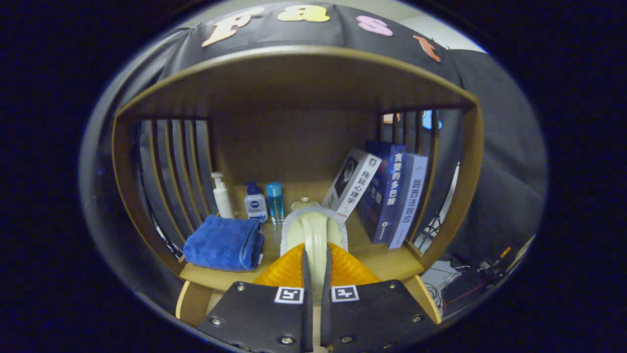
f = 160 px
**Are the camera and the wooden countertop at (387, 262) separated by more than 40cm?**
No

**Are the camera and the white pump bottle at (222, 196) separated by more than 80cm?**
No

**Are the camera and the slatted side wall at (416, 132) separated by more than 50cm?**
No

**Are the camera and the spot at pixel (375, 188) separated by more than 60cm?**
No

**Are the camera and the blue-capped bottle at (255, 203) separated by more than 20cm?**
Yes

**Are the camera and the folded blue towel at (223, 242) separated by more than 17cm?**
Yes

